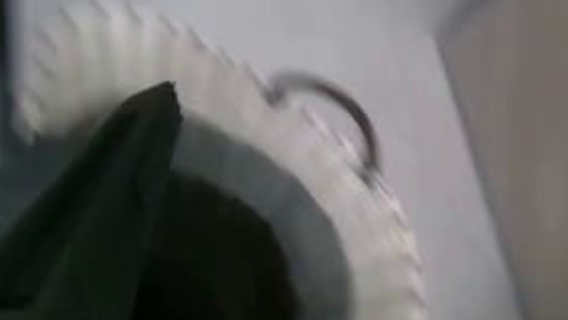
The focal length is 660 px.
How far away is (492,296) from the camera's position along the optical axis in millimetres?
1280

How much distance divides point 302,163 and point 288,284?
0.236m

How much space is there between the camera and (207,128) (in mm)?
844

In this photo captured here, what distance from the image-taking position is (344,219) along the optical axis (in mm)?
820

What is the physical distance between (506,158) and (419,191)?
7.95 inches

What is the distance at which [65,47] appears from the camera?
2.333 ft

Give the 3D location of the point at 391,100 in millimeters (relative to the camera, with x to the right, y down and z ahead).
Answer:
(229, -128, 1374)

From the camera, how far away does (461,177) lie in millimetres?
1372

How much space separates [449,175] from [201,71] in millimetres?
754

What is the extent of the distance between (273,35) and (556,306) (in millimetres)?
769

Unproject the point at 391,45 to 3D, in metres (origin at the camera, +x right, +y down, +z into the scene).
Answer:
(0.238, -0.254, 1.426)

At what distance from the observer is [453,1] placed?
1.527 meters

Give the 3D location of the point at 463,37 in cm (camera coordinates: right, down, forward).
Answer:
(40.5, -27.7, 143.0)

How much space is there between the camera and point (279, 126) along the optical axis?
0.787 meters

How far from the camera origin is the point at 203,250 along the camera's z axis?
1043 mm

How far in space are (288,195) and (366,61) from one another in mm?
582

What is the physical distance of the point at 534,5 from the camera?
4.119ft

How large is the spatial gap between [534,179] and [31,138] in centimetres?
95.7
